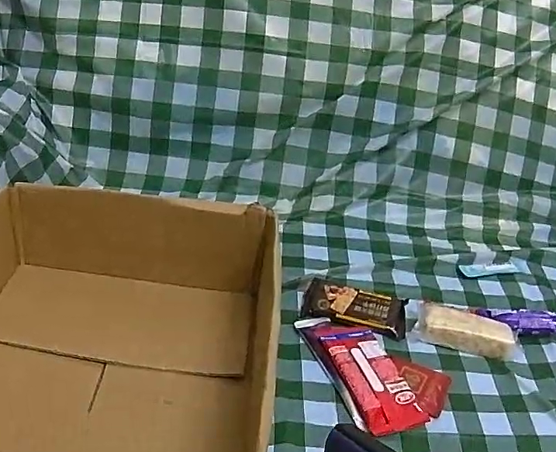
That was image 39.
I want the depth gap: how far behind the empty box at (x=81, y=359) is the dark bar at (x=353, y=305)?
14.4 cm
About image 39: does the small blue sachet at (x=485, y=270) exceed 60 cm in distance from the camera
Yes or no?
yes
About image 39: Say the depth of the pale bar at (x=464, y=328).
60.7 cm
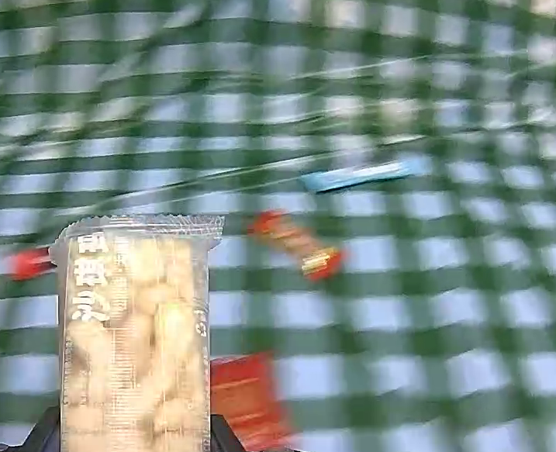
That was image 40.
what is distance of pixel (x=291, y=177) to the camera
50.5 cm
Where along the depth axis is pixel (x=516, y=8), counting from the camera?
58.9 cm
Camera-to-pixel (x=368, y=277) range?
41.9 cm
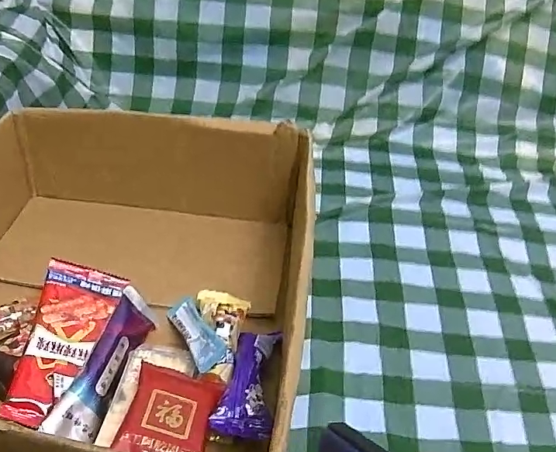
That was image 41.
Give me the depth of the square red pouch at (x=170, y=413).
32.0 cm
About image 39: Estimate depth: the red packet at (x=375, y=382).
52.7 cm
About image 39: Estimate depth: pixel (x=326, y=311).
62.2 cm
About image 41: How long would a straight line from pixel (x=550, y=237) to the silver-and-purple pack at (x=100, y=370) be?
50.4 cm
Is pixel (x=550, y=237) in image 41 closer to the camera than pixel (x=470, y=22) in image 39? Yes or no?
yes
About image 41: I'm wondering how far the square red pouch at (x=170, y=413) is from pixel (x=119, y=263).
19.8 cm
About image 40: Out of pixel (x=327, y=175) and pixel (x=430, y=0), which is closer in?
pixel (x=327, y=175)
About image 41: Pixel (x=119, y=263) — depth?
48.6 cm
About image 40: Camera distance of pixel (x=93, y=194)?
48.1 cm
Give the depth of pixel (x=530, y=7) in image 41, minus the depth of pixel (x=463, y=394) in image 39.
15.2 cm
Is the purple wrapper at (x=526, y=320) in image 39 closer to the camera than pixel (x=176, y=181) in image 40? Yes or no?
no
